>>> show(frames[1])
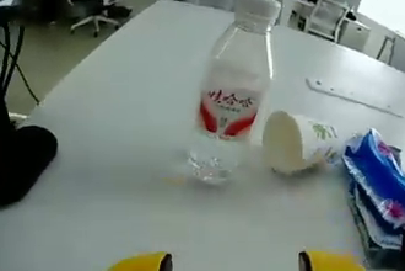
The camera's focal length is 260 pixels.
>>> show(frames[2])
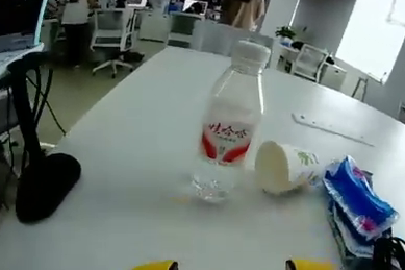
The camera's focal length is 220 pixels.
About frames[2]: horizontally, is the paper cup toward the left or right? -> right
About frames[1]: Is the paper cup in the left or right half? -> right
